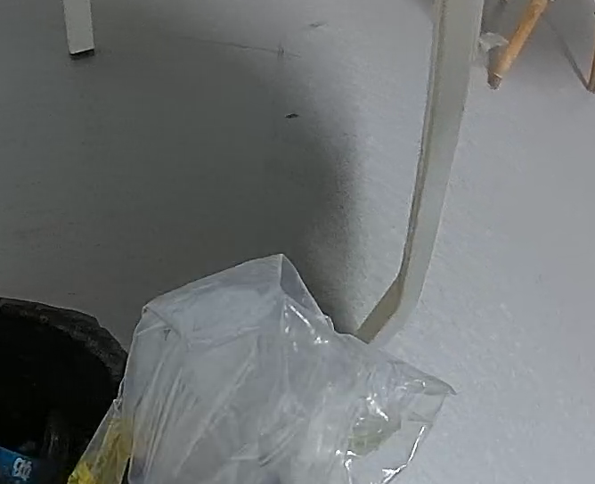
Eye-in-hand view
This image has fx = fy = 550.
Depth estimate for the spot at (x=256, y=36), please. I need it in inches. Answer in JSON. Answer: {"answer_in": 38.0}
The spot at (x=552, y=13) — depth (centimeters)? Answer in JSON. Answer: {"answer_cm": 139.7}
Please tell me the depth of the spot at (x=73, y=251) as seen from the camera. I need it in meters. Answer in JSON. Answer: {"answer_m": 0.647}
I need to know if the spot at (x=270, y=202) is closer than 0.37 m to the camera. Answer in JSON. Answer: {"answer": false}
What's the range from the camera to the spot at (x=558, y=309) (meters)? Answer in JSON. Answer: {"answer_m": 0.776}
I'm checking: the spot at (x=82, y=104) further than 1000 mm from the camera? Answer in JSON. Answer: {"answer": false}
